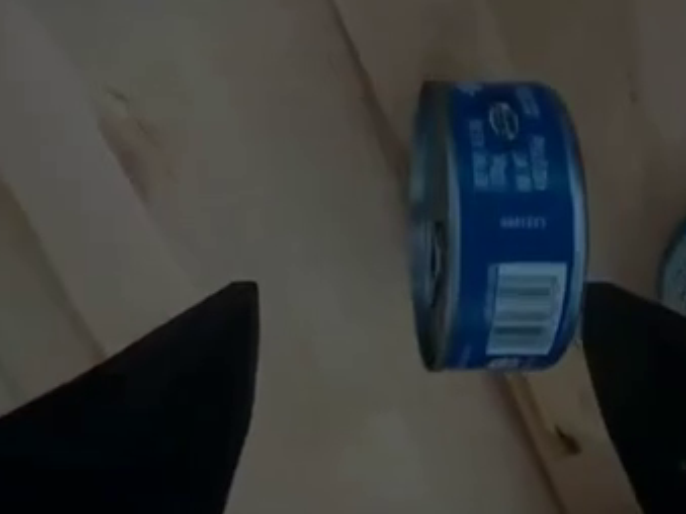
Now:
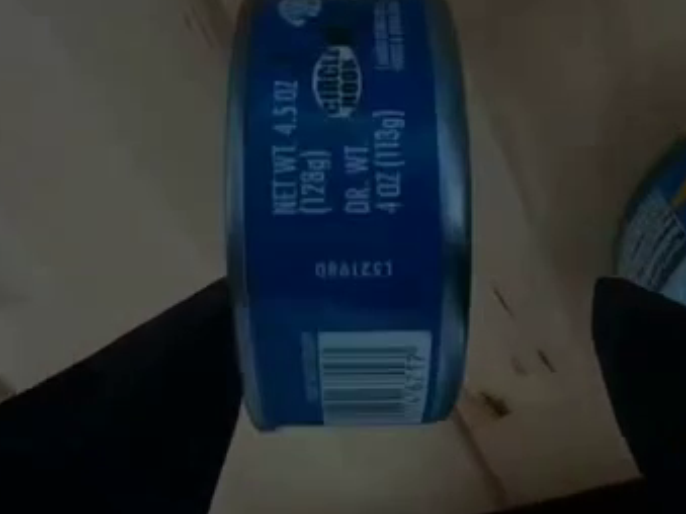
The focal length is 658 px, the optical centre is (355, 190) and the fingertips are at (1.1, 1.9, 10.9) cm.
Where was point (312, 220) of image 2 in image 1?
[498, 195]
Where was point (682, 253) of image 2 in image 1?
out of view
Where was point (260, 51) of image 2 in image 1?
[455, 106]
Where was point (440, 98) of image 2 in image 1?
[563, 131]
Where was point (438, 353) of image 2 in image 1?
[569, 285]
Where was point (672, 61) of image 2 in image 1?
out of view
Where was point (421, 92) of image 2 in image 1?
[552, 127]
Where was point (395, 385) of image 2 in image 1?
[542, 307]
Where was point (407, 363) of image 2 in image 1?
[551, 288]
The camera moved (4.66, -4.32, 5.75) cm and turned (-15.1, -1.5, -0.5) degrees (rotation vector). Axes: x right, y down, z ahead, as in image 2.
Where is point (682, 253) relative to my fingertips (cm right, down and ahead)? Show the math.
Match in image 1: out of view, so can't triangulate
Depth ~ 15.5 cm
Right of the camera = (x - centre x) * depth / focal length = (682 - 355) * 15.5 / 658 = 7.7 cm
Down from the camera = (y - centre y) * depth / focal length = (253 - 190) * 15.5 / 658 = 1.5 cm
From the fingertips = (right, down, depth) - fingertips = (7.7, 1.5, 15.5) - (1.1, 1.9, 10.9) = (6.6, -0.4, 4.6) cm
Would the fingertips close on that exact spot? no
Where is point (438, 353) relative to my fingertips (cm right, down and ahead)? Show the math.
Match in image 1: (569, 285)
Lens distortion: small
Corrected for the turn = (569, 285) rotated by (15.1, 1.5, 0.5) degrees = (587, 113)
Parallax in y = 113 - 353 = -240 px
Pixels from centre = 113 - 190 = -77 px
Depth = (focal length * move down - pixels from centre * move ahead) / parallax = (658 * (-4.32) - (-77) * 5.75) / (-240) = (-2842.56 - (-442.75)) / (-240) = -2399.81 / (-240) = 10.0 cm
Right of the camera = (x - centre x) * depth / focal length = (438 - 355) * 10.0 / 658 = 1.3 cm
Down from the camera = (y - centre y) * depth / focal length = (353 - 190) * 10.0 / 658 = 2.5 cm
From the fingertips = (right, down, depth) - fingertips = (1.3, 2.5, 10.0) - (1.1, 1.9, 10.9) = (0.2, 0.6, -0.9) cm
Would the fingertips close on that exact spot? yes
